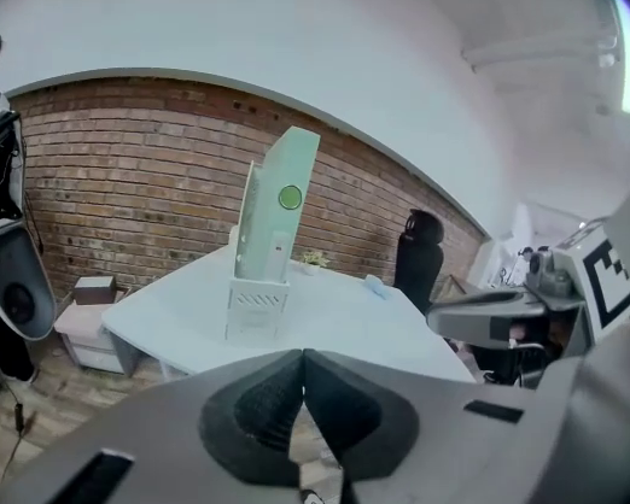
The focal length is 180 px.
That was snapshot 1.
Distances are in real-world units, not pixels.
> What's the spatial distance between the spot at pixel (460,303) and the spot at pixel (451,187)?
About 155.3 cm
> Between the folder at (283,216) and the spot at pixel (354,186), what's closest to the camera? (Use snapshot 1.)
The folder at (283,216)
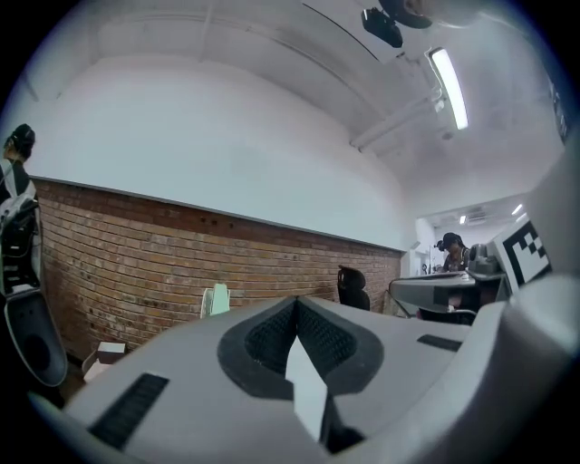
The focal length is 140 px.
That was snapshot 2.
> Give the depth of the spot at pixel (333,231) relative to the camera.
About 118.8 cm
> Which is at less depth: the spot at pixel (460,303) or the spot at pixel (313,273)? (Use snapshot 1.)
The spot at pixel (460,303)
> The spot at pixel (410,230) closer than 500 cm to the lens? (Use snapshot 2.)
Yes
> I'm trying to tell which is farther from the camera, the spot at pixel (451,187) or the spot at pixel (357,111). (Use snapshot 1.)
The spot at pixel (451,187)
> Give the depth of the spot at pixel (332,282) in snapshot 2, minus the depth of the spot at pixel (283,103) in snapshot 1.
59.4 cm
